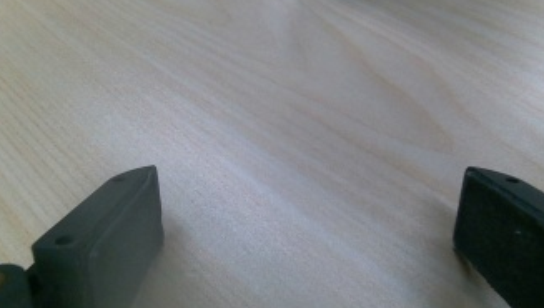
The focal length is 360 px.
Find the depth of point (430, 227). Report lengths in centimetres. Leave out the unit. 10.4
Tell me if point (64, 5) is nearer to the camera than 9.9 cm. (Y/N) N
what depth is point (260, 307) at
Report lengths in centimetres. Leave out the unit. 9.4
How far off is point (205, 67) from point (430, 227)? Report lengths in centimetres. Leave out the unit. 9.4
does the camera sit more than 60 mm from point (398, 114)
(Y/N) Y
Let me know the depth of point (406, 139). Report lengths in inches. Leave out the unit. 4.7
